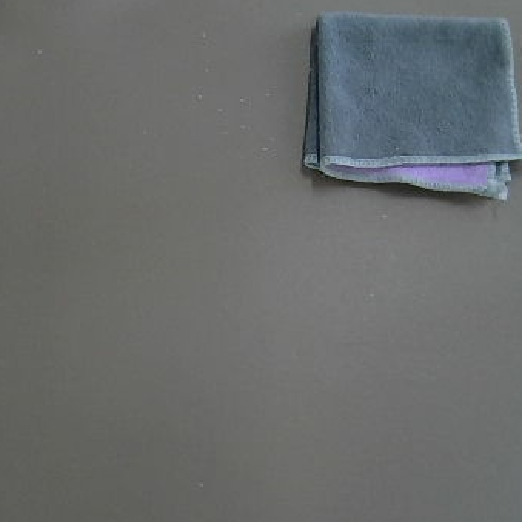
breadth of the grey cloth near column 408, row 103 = 130 millimeters
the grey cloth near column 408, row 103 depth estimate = 439 millimeters
